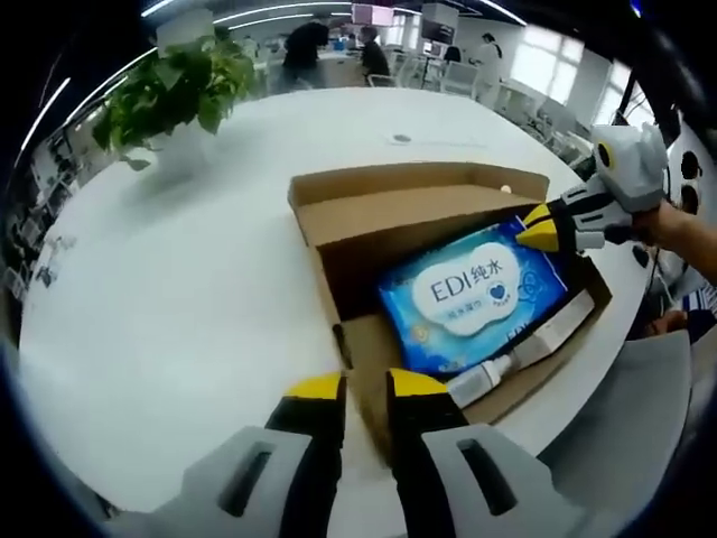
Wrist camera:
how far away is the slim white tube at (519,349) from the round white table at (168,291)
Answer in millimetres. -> I'd say 408 millimetres.
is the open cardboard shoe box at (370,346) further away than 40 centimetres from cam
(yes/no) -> no
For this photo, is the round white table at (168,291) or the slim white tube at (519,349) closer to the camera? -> The slim white tube, by the look of it.
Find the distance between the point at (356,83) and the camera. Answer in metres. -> 2.265 metres or so.
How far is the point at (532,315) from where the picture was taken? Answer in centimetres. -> It's roughly 18.2 centimetres from the lens.
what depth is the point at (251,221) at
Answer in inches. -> It's roughly 11.8 inches from the lens.
